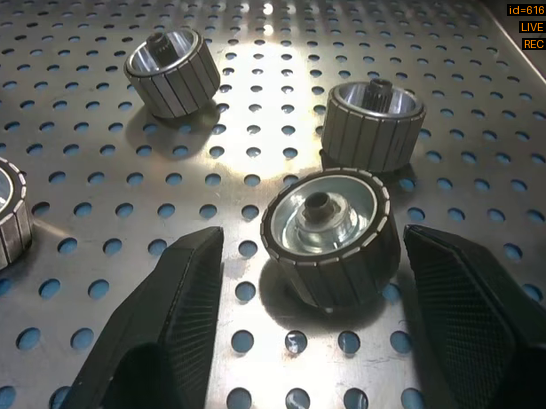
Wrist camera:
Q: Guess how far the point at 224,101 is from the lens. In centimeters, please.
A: ~16.3 centimeters.
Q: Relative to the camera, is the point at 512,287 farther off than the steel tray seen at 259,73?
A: No.
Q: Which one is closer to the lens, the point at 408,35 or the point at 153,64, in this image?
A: The point at 153,64.
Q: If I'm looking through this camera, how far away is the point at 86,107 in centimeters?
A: ~16.1 centimeters.
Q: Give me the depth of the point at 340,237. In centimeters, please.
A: ~8.9 centimeters.
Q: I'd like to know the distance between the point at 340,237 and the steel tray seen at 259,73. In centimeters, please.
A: ~12.0 centimeters.
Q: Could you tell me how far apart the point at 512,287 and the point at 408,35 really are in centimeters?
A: ~18.7 centimeters.
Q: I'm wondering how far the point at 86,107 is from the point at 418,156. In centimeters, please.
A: ~14.9 centimeters.
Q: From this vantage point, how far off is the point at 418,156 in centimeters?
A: ~14.2 centimeters.
